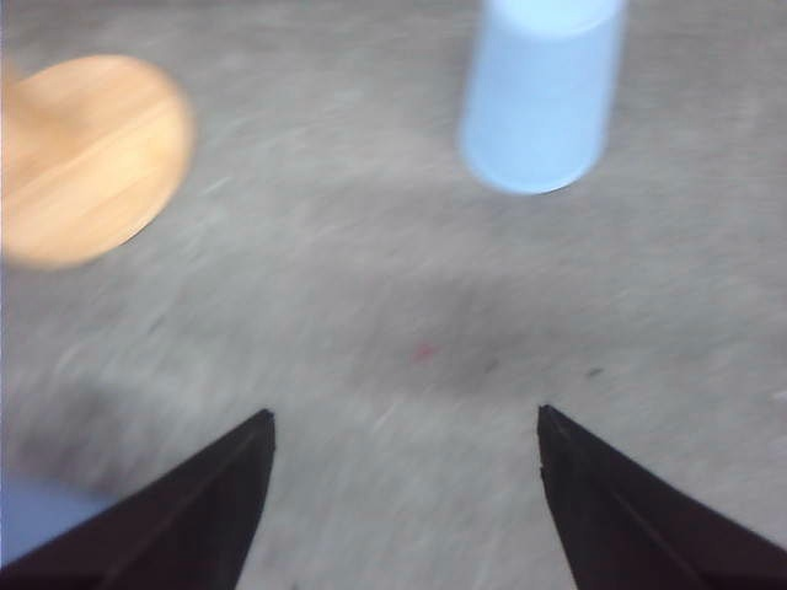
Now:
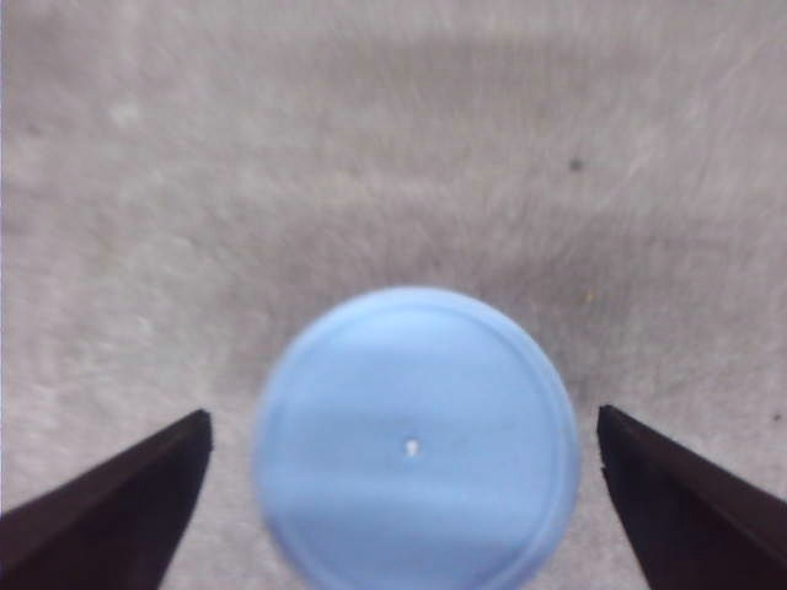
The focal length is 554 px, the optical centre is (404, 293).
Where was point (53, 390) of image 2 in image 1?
[297, 131]
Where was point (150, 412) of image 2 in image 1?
[356, 139]
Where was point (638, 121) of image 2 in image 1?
out of view
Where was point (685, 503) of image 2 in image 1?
on the gripper
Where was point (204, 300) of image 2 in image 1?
[385, 81]
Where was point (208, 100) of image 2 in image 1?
out of view
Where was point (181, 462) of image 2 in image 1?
on the gripper
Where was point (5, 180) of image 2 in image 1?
[261, 27]
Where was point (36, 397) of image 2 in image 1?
[286, 135]
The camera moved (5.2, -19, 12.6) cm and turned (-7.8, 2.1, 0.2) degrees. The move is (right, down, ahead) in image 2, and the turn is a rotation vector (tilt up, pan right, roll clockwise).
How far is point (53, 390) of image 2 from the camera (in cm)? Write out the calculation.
Same point in image 1: (297, 131)
Lens distortion: small
With the camera's turn undone = (297, 131) rotated by (7.8, -2.1, -0.2) degrees = (269, 44)
Shift in y = 44 - 390 = -346 px
Pixels from centre = 44 - 293 = -249 px
Depth = (focal length * move down - pixels from centre * move ahead) / shift = (554 * (-19) - (-249) * 12.6) / (-346) = (-10526 - (-3137.4)) / (-346) = -7388.6 / (-346) = 21.4 cm
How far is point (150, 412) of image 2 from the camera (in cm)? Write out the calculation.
Same point in image 1: (356, 139)
Lens distortion: small
With the camera's turn undone = (356, 139) rotated by (7.8, -2.1, -0.2) degrees = (332, 53)
Shift in y = 53 - 412 = -359 px
Pixels from centre = 53 - 293 = -240 px
Depth = (focal length * move down - pixels from centre * move ahead) / shift = (554 * (-19) - (-240) * 12.6) / (-359) = (-10526 - (-3024)) / (-359) = -7502 / (-359) = 20.9 cm
